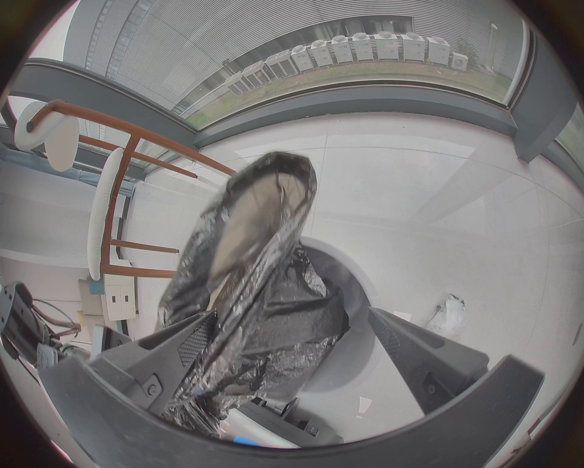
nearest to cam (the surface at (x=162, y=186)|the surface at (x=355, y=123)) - the surface at (x=355, y=123)
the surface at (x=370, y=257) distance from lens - 34.6cm
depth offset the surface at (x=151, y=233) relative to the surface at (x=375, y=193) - 67.9cm
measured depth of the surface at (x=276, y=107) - 46.9cm
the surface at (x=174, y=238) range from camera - 79.0cm
